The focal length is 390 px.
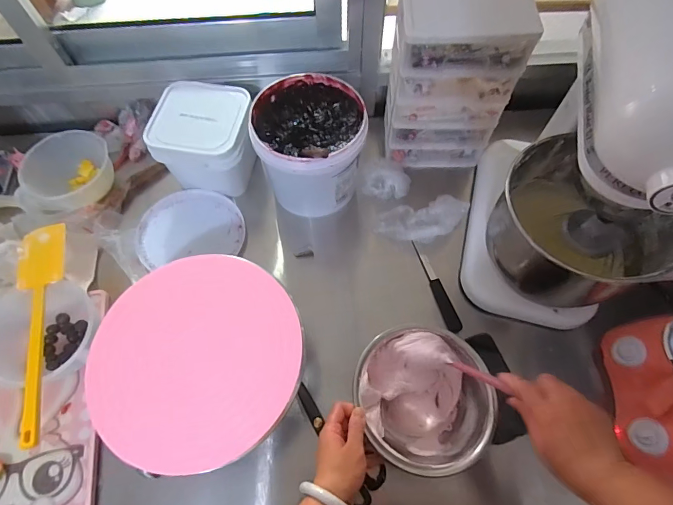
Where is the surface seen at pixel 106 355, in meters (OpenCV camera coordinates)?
(-0.304, 0.136, 0.512)

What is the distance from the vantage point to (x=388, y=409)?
0.61m

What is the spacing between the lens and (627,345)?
59.4 centimetres

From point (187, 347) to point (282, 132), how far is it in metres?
0.39

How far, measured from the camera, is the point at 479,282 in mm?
682

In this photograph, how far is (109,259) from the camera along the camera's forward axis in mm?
731

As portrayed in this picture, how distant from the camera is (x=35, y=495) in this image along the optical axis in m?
0.55

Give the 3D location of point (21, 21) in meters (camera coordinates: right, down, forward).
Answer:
(-0.538, -0.395, 0.661)

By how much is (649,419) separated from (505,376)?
242 mm

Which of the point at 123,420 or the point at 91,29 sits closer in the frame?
the point at 123,420

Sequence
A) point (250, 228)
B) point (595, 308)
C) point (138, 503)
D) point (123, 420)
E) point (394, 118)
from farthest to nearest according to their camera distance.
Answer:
1. point (250, 228)
2. point (394, 118)
3. point (595, 308)
4. point (138, 503)
5. point (123, 420)

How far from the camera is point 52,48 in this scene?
2.373ft

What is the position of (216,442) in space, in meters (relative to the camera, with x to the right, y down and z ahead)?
(-0.153, 0.242, 0.493)

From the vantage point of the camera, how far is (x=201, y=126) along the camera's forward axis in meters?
0.70

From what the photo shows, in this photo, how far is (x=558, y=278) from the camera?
57.4cm

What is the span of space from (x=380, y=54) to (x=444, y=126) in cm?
19.5

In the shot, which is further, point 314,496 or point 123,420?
point 123,420

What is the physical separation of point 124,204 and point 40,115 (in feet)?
1.03

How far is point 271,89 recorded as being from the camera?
690 mm

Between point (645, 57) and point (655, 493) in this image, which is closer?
point (655, 493)

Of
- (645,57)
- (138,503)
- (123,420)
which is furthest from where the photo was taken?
(138,503)

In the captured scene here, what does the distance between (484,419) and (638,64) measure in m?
0.47

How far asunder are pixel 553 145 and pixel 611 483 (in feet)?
1.38
